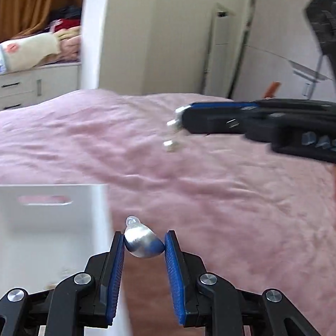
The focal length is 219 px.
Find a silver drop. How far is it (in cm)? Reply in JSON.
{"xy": [141, 243], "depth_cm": 11.2}
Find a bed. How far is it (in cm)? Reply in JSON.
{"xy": [68, 152], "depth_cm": 51.3}
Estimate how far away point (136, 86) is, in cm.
151.8
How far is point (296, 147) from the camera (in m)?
0.070
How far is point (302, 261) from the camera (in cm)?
31.4
